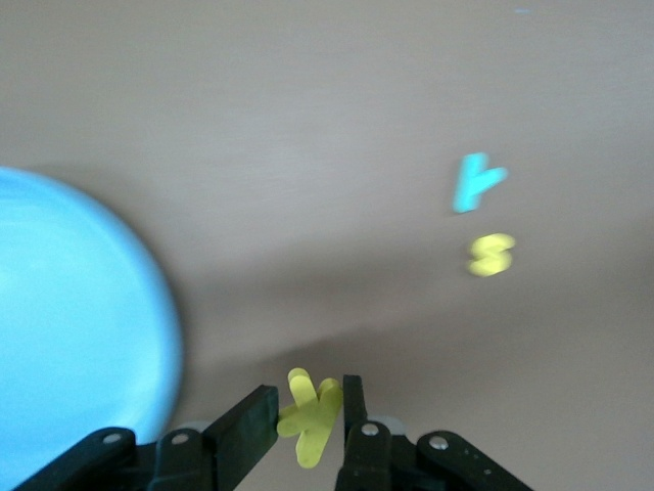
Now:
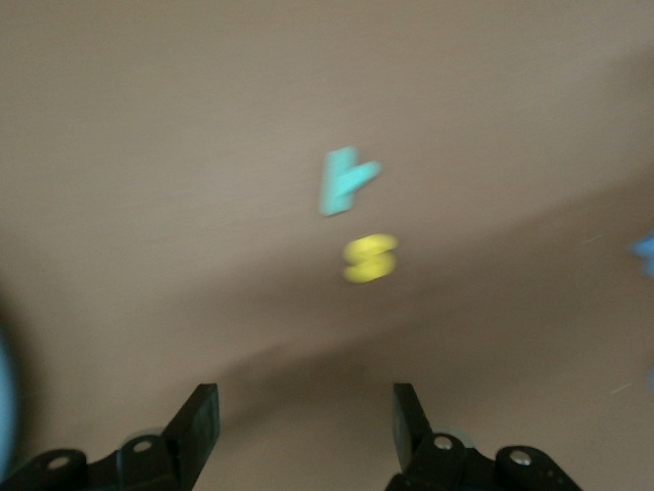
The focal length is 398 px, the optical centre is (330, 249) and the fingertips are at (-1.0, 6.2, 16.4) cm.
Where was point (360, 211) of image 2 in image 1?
[486, 211]
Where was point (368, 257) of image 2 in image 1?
[489, 254]
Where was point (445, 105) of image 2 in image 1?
[571, 120]
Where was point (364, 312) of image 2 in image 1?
[480, 303]
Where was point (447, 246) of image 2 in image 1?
[559, 248]
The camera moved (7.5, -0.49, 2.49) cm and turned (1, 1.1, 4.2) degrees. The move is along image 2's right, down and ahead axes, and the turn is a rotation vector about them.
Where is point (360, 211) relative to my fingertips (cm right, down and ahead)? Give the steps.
Match in image 1: (486, 211)
Lens distortion: small
With the camera's turn undone = (486, 211) rotated by (-1, -1.1, -4.2) degrees = (474, 207)
Disparity in x = 474 - 360 = 114 px
Pixels from centre = 474 - 330 = 144 px
Depth = (focal length * move right - pixels from centre * move ahead) / disparity = (398 * 7.5 - 144 * 2.49) / 114 = (2985 - 358.56) / 114 = 2626.44 / 114 = 23.0 cm
Right of the camera = (x - centre x) * depth / focal length = (360 - 330) * 23.0 / 398 = 1.7 cm
Down from the camera = (y - centre y) * depth / focal length = (211 - 249) * 23.0 / 398 = -2.2 cm
From the fingertips = (right, down, depth) - fingertips = (1.7, -2.2, 23.0) - (-1.0, 6.2, 16.4) = (2.7, -8.4, 6.6) cm
Between the fingers? no
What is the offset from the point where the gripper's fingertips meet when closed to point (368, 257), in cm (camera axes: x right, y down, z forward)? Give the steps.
Match in image 1: (489, 254)
Lens distortion: small
With the camera's turn undone = (489, 254) rotated by (-1, -1.1, -4.2) degrees = (480, 250)
Disparity in x = 480 - 368 = 112 px
Pixels from centre = 480 - 330 = 150 px
Depth = (focal length * move right - pixels from centre * move ahead) / disparity = (398 * 7.5 - 150 * 2.49) / 112 = (2985 - 373.5) / 112 = 2611.5 / 112 = 23.3 cm
Right of the camera = (x - centre x) * depth / focal length = (368 - 330) * 23.3 / 398 = 2.2 cm
Down from the camera = (y - centre y) * depth / focal length = (257 - 249) * 23.3 / 398 = 0.5 cm
From the fingertips = (right, down, depth) - fingertips = (2.2, 0.5, 23.3) - (-1.0, 6.2, 16.4) = (3.2, -5.7, 6.9) cm
Between the fingers? no
